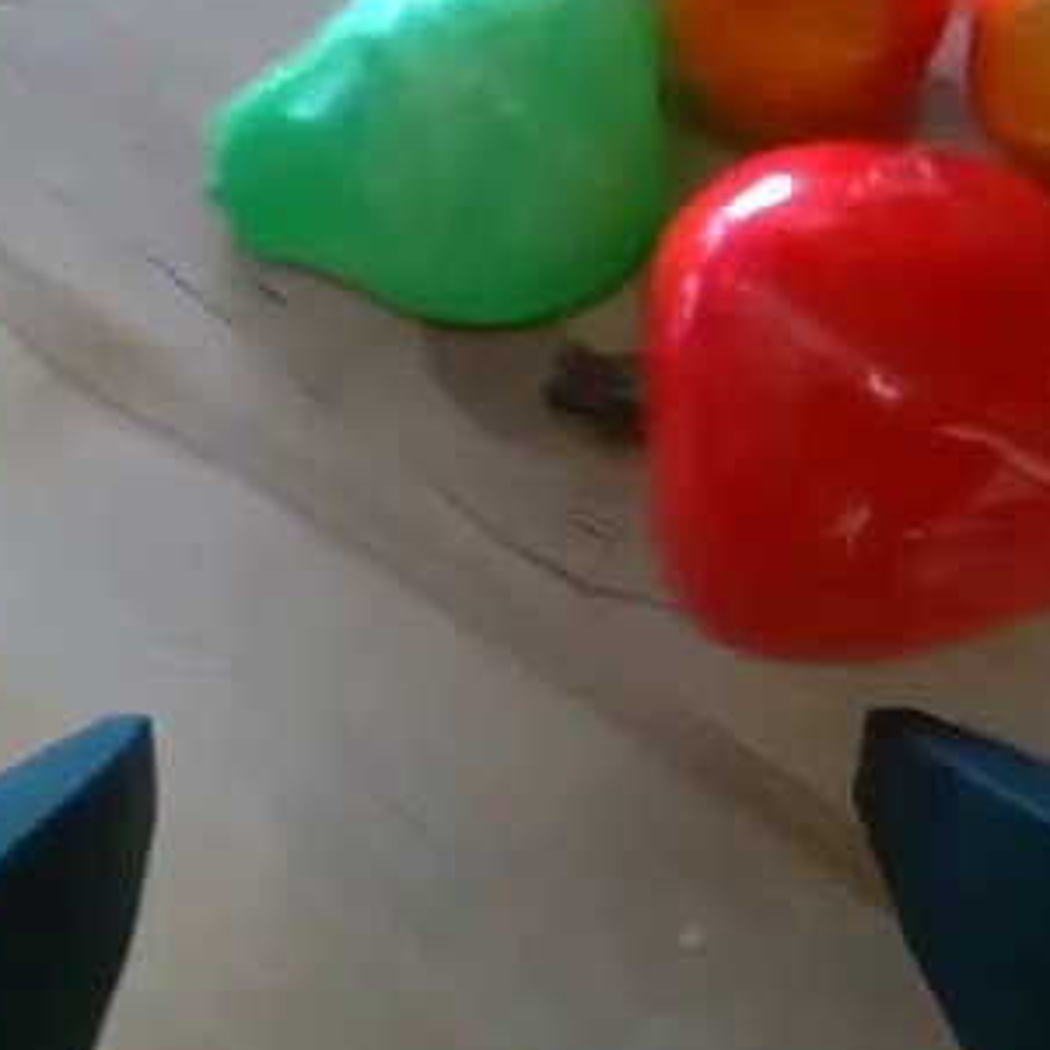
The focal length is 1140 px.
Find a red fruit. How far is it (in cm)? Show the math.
Location: (932, 449)
Opposite edges: (927, 152), (927, 645)
Size in pixels = 645 - 152 = 493 px
Actual size ≈ 4.8 cm
Depth = focal length * actual size / size in pixels = 1140 * 4.8 / 493 = 11.1 cm
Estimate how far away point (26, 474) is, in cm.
15.1
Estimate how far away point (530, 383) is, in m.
0.14
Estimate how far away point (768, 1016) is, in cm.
11.3
